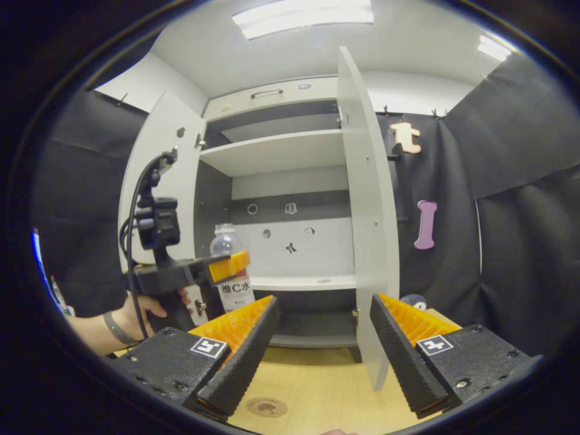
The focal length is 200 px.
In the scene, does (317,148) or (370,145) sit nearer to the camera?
(370,145)

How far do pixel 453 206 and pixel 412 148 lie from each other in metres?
0.440

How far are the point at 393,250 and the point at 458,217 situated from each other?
0.997 m

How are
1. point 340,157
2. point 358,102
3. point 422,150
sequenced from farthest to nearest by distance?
point 422,150 > point 340,157 > point 358,102

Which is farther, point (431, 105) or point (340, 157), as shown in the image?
point (431, 105)

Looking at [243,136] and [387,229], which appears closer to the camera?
[387,229]

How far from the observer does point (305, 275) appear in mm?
718

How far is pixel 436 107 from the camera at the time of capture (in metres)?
0.882

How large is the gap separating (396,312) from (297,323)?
2.018ft

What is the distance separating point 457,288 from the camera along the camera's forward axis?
2.404 ft

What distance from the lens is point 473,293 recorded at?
0.673 m

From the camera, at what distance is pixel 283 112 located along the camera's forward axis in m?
0.568

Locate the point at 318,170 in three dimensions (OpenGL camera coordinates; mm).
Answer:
(108, 215, -744)

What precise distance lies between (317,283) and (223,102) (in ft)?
2.461

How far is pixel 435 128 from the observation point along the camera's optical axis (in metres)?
0.844

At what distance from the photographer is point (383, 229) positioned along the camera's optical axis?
19.1 centimetres

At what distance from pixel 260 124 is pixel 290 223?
1.470 feet

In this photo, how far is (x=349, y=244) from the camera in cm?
69.0

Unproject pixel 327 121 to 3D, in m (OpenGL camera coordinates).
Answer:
(0.122, 0.400, -0.616)

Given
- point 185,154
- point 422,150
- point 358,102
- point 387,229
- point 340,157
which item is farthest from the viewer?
point 422,150

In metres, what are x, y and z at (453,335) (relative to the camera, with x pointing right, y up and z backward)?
(0.076, -0.065, -0.051)

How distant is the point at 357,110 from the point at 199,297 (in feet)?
2.221

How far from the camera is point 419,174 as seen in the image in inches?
33.48
